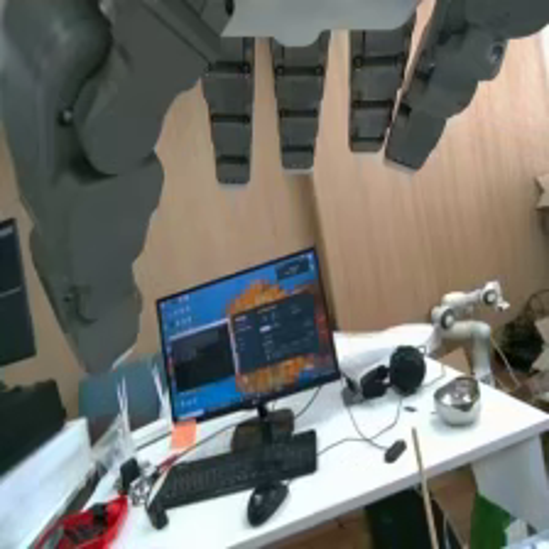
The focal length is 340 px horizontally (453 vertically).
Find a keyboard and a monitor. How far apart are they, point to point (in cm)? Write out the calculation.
Keyboard: at (185, 484), depth ≈ 89.6 cm
Monitor: at (256, 336), depth ≈ 106.2 cm
Difference across the image ≈ 32.9 cm
Depth difference = 106.2 - 89.6 = 16.6 cm
Distance = √(difference across the image² + depth difference²) = √(32.9² + 16.6²) = 36.9 cm
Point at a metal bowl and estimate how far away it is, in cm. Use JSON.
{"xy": [459, 403], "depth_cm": 79.2}
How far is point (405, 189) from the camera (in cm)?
267.2
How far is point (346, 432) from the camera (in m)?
0.925
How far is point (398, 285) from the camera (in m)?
2.648
